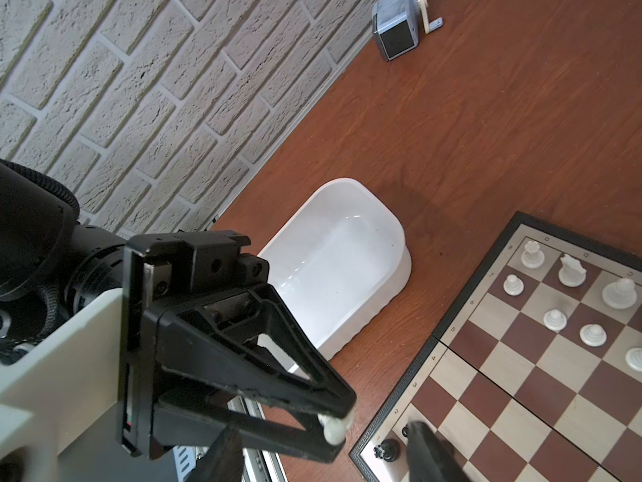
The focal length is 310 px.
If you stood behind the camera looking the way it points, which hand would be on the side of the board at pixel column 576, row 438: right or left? right
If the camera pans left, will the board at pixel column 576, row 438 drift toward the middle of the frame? no
